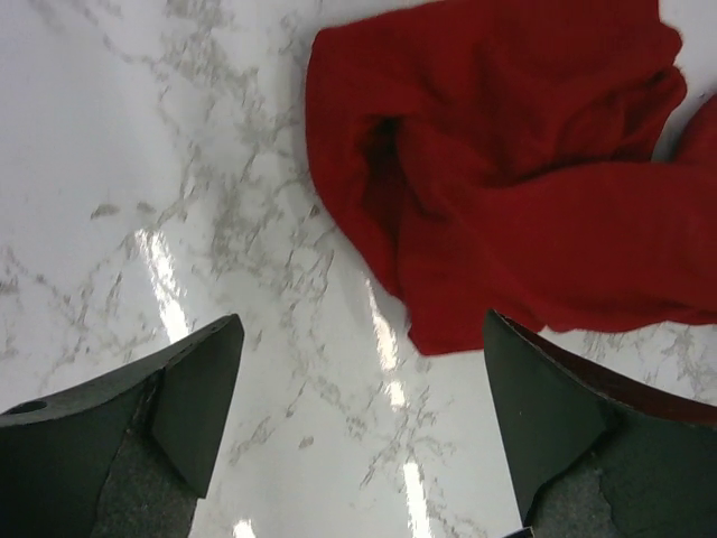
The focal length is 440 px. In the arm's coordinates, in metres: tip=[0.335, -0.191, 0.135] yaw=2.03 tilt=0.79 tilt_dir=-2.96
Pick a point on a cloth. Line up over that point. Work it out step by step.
Cloth: at (484, 131)
Spot straight below the gripper: (308, 276)
Offset right in the image ≈ 0.099 m
Offset up in the image ≈ 0.085 m
Image right, in the arm's axes = (cos(yaw), sin(yaw)) = (cos(2.03), sin(2.03)) = (-0.443, 0.896)
Image up, in the arm's axes = (-sin(yaw), cos(yaw)) = (-0.896, -0.443)
Move = offset right * image right + offset up * image up = 0.099 * (-0.443, 0.896) + 0.085 * (-0.896, -0.443) = (-0.120, 0.051) m
Goal = tip + move = (0.335, -0.191) + (-0.120, 0.051) = (0.215, -0.140) m
Distance to move = sqrt((-0.120)^2 + 0.051^2) = 0.130 m
Lined up already (within 0.02 m)? 0.130 >= 0.02, so no
